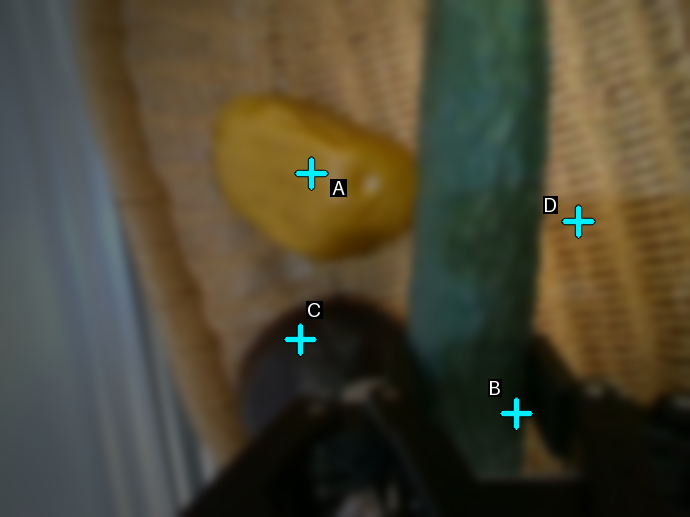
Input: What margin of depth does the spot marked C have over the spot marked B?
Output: 93 millimetres
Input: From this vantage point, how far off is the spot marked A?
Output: 257 millimetres
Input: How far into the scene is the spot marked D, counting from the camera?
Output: 259 millimetres
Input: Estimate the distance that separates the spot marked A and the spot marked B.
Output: 131 millimetres
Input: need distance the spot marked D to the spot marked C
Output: 119 millimetres
